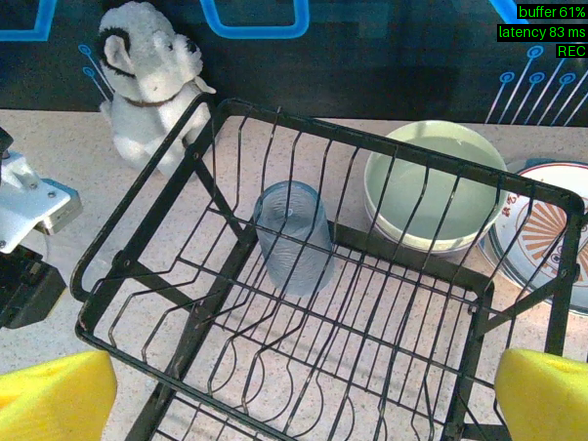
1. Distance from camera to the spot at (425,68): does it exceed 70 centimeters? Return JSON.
{"result": false}
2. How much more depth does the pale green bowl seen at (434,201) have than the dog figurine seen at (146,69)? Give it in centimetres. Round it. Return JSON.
{"result_cm": 8}
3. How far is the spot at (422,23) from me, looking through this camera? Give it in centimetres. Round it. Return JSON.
{"result_cm": 46}
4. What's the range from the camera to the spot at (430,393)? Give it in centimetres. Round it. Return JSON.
{"result_cm": 41}
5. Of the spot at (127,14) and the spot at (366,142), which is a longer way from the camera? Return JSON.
{"result": "spot at (127,14)"}
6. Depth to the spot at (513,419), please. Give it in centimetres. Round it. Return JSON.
{"result_cm": 9}
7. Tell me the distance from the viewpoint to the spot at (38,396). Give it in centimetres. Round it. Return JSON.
{"result_cm": 7}
